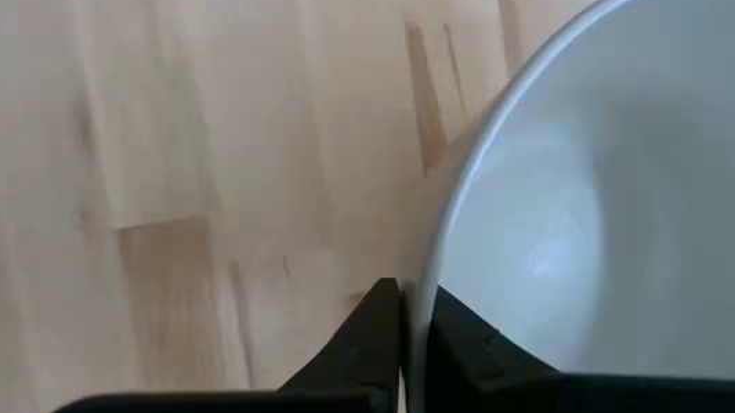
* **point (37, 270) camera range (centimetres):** 18.1
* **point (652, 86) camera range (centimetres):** 13.4
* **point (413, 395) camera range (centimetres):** 8.3
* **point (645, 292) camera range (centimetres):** 16.2
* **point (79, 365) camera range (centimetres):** 18.5
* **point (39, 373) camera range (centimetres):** 18.3
